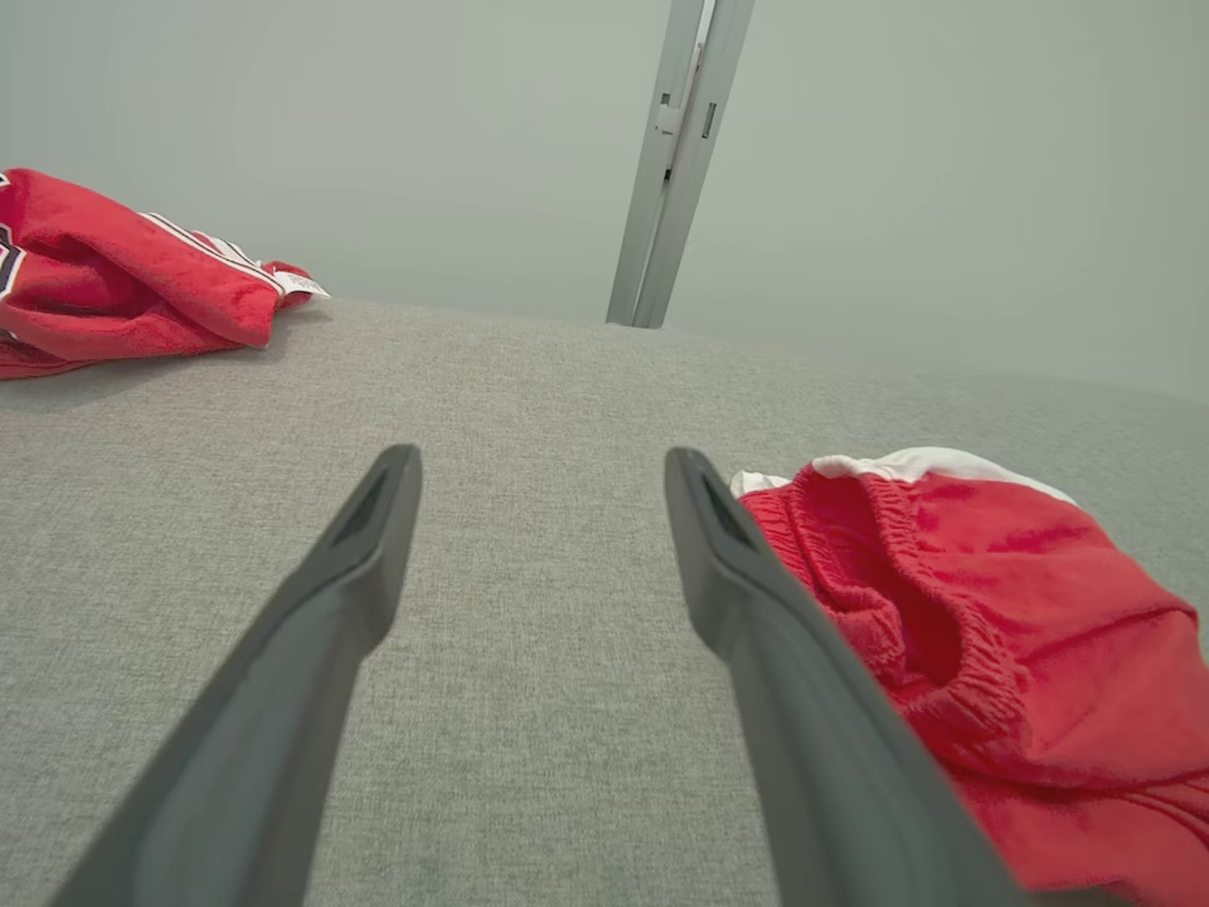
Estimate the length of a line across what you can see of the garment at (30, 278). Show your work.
True span ≈ 10.1 cm
Edges: (16, 169), (44, 374)
Apparent span = sqrt((44 - 16)^2 + (374 - 169)^2) = 207 px
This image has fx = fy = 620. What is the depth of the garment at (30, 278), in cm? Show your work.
Depth = focal length * true span / apparent span = 620 * 10.1 / 207 = 30.3 cm
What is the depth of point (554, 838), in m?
0.170
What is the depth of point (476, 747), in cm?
18.5
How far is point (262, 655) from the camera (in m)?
0.066
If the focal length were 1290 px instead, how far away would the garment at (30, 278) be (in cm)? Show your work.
Depth = focal length * true span / apparent span = 1290 * 10.1 / 207 = 62.9 cm
